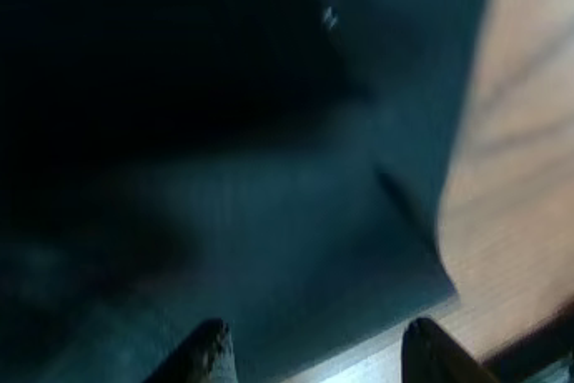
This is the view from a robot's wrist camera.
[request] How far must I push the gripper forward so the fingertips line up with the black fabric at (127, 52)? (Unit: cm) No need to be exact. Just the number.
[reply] 5
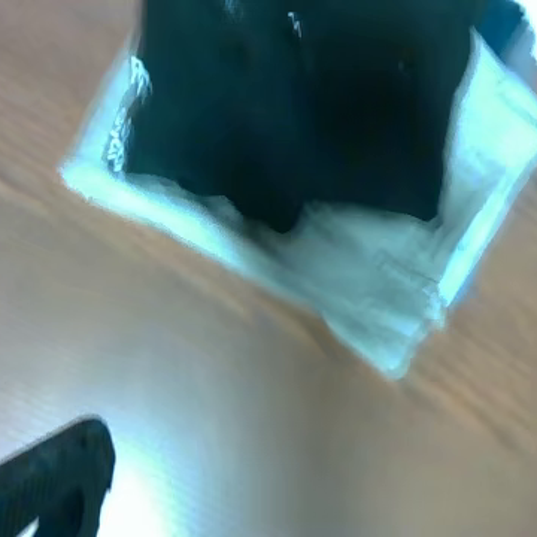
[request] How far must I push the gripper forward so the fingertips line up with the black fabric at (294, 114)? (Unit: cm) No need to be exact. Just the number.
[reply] 23
